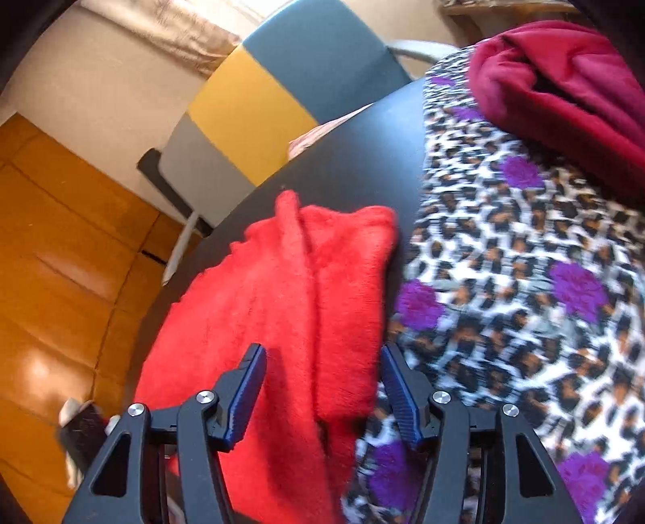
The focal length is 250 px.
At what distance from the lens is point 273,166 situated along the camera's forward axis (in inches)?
35.60

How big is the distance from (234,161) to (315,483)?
1074 mm

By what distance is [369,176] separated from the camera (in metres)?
0.20

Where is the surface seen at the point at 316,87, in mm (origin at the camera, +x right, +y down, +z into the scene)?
(-19, -650, 644)

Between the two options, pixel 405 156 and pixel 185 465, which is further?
pixel 405 156

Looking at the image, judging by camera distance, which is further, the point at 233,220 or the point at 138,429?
the point at 233,220

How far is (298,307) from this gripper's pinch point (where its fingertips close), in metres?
0.03

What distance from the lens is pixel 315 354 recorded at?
0.11m

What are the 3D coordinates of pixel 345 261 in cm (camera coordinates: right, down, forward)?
(1.3, -1.1, 13.9)

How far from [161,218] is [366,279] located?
1747 millimetres

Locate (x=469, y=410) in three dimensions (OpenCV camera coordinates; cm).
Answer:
(5.0, 4.4, 6.4)

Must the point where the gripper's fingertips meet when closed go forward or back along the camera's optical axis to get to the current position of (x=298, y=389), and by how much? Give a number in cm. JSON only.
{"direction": "back", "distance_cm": 2.3}

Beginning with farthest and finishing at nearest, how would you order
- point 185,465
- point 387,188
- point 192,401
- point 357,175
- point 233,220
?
point 233,220 > point 357,175 > point 387,188 > point 192,401 > point 185,465

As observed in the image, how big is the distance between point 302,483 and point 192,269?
0.52 meters

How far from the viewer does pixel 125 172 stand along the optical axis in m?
1.11

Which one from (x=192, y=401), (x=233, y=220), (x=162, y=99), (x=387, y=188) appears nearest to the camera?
(x=192, y=401)

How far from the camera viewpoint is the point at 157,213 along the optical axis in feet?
4.51

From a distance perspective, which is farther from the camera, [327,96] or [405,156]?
[327,96]

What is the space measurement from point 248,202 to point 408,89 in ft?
1.07

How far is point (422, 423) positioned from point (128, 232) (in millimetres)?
1699

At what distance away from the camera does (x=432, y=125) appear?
162 millimetres

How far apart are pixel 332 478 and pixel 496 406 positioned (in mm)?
75

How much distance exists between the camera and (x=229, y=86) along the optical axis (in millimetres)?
666

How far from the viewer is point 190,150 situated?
2.928 feet

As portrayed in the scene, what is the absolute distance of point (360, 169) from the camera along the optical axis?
215 mm

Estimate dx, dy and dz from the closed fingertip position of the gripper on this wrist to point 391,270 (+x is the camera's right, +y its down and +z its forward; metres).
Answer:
(0.039, -0.042, 0.009)

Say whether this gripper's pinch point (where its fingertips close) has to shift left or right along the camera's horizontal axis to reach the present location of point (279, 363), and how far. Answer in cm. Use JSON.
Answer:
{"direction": "left", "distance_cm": 2.3}
